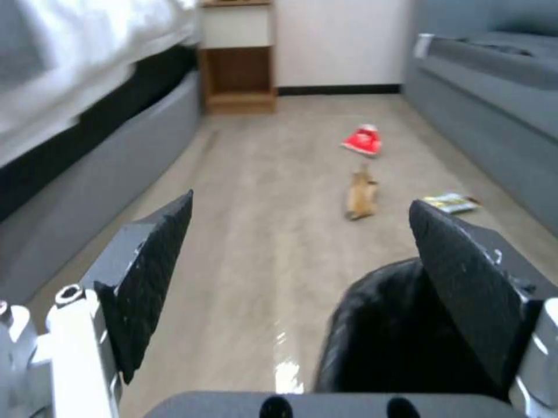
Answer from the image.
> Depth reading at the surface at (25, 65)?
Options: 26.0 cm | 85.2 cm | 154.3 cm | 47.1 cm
47.1 cm
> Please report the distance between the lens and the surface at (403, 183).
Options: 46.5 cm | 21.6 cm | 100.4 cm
100.4 cm
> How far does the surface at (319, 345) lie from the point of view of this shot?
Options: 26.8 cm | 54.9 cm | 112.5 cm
54.9 cm
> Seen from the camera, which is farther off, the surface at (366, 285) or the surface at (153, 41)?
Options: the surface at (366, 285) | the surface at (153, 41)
the surface at (153, 41)
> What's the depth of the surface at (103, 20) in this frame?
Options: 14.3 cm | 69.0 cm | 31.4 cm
69.0 cm
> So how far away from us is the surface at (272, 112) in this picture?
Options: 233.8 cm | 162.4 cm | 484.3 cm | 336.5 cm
162.4 cm
